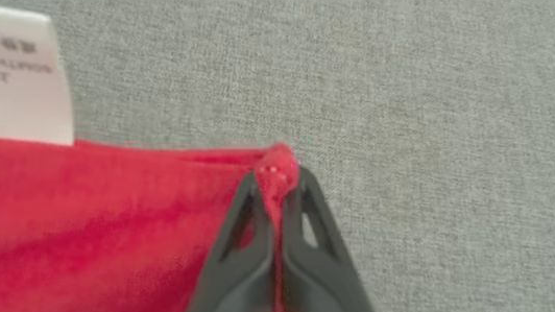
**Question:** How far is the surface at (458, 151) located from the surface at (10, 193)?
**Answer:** Approximately 149 millimetres

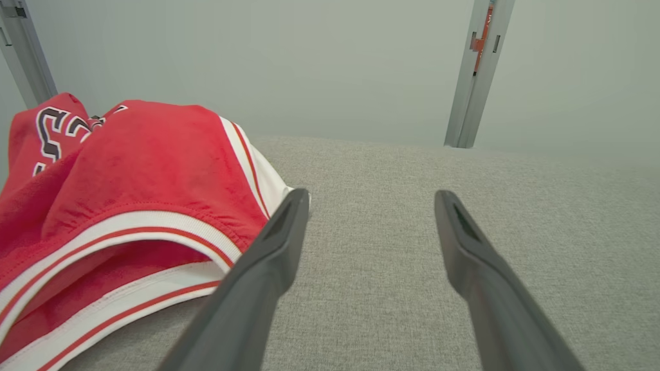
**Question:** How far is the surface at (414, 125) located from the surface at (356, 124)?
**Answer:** Approximately 140 millimetres

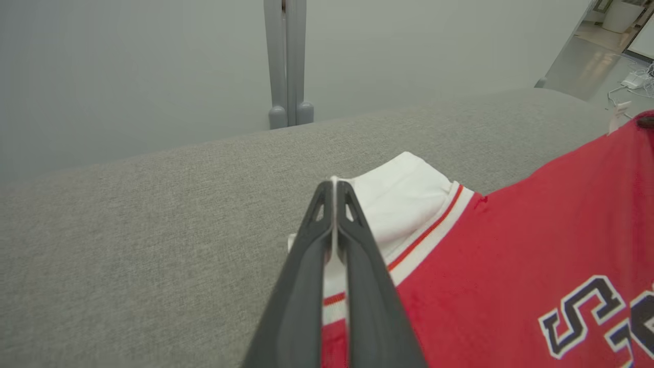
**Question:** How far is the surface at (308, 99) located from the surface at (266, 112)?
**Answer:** Approximately 102 millimetres

